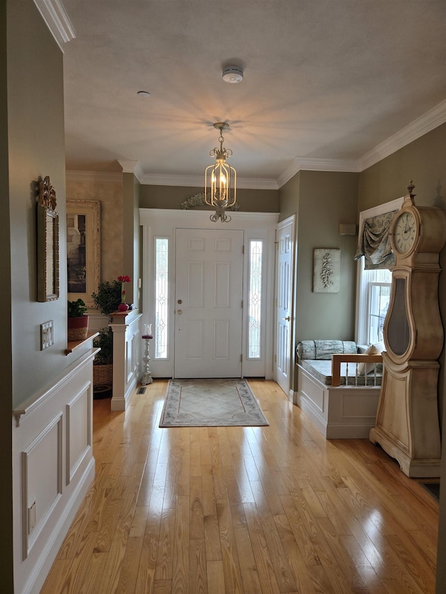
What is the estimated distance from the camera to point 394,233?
3.15 metres

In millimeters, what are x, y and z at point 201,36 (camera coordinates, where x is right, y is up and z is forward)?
(-115, 1414, 2072)

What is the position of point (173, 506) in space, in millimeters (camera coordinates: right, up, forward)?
(-316, -1332, 2426)

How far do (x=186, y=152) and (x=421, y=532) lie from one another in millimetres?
3803

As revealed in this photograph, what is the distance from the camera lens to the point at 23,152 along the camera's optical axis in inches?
64.1

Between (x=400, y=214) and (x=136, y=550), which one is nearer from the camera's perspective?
(x=136, y=550)

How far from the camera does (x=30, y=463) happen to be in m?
1.71

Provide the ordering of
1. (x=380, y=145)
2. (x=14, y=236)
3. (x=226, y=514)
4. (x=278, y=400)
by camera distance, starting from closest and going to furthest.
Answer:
1. (x=14, y=236)
2. (x=226, y=514)
3. (x=380, y=145)
4. (x=278, y=400)

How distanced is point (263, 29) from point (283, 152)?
2.08 meters

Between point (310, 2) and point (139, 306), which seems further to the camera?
point (139, 306)

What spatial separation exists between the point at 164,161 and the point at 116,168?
713mm

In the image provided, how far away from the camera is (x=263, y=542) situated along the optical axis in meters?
2.11

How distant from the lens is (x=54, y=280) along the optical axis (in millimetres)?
2002

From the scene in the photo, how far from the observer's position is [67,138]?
3717mm

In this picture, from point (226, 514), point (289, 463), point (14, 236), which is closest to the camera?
point (14, 236)

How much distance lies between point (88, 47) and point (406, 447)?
347 cm

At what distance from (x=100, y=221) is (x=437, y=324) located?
397 centimetres

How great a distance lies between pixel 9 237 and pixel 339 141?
3187 millimetres

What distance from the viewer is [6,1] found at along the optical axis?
4.74 ft

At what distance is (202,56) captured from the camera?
226cm

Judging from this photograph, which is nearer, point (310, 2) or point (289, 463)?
point (310, 2)

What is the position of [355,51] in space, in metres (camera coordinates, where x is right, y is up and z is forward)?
(0.76, 1.41, 2.19)

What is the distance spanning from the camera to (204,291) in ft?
17.3
